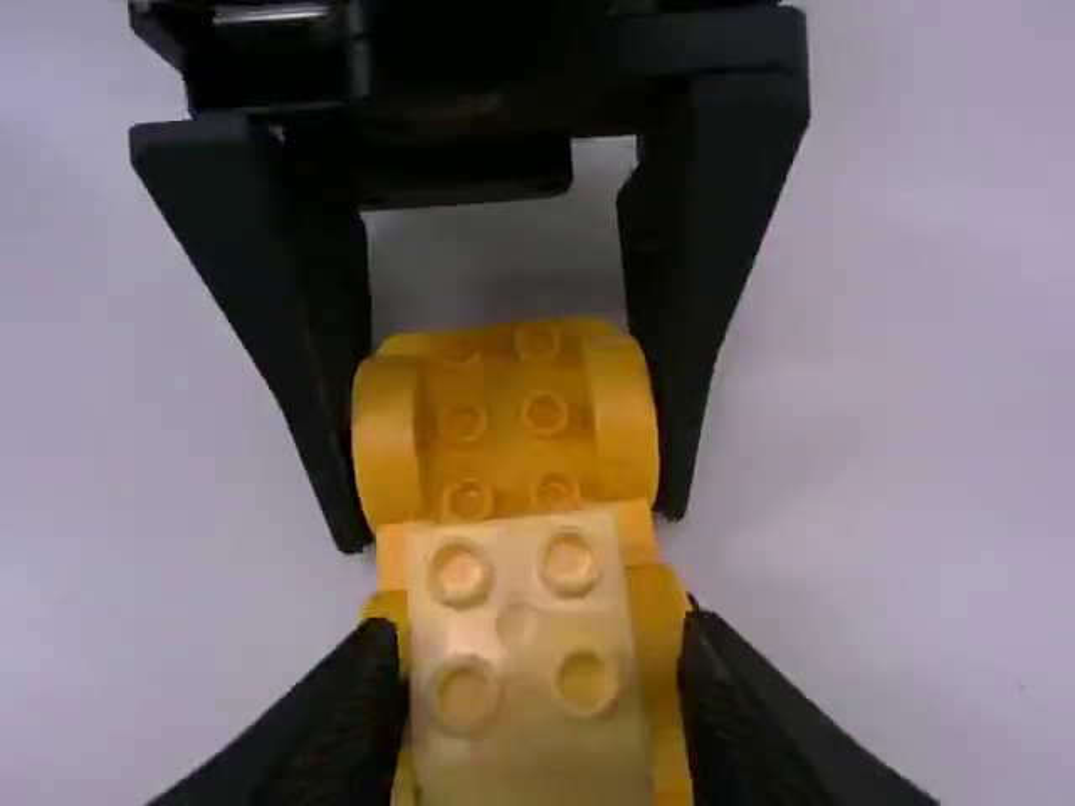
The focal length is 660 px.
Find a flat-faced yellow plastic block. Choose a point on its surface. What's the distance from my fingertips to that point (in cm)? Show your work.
Where the fingertips would meet: at (544, 652), depth ~ 9.5 cm
Flat-faced yellow plastic block: at (528, 717), depth ~ 9.6 cm
Forward = object depth - fingertip depth = 9.6 - 9.5 = 0.1 cm
Right of the fingertips ~ -0.2 cm
Down from the fingertips ~ 1.0 cm
Distance = sqrt(forward**2 + right**2 + down**2) = sqrt(0.1**2 + (-0.2)**2 + 1.0**2) = 1.0 cm
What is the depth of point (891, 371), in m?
0.16
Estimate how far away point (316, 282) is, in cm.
11.2
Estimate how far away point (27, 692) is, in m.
0.13
